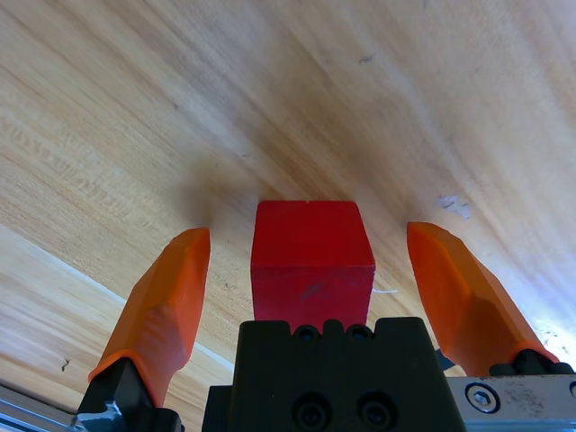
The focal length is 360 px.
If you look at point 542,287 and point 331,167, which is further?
point 542,287

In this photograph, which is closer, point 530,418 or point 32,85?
point 530,418

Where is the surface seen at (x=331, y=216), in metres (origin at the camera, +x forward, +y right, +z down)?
(0.130, 0.016, -0.001)

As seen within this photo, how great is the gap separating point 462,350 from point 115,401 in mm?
92

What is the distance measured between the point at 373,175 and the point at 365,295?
0.162 ft

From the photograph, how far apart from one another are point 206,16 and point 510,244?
0.501 feet

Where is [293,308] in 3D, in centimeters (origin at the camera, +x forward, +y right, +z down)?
(11.6, 0.2, 2.9)

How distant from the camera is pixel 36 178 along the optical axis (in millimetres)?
139

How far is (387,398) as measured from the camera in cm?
6.4

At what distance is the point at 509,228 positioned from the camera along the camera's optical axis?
15.2 centimetres

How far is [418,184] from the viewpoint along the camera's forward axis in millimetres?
141

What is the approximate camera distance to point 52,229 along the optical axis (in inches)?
5.97

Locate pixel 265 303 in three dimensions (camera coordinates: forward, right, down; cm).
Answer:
(11.5, -0.7, 2.8)

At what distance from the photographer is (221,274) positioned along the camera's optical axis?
166mm

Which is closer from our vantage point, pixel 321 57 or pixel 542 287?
pixel 321 57

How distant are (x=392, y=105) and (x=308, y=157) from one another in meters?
0.04

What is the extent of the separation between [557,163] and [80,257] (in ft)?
0.67

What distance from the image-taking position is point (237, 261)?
16.1 centimetres

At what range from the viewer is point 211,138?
13.0 cm

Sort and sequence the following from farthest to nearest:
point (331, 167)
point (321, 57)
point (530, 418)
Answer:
point (331, 167) → point (321, 57) → point (530, 418)

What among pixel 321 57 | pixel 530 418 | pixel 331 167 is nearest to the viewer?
pixel 530 418

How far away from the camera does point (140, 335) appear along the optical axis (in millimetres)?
86
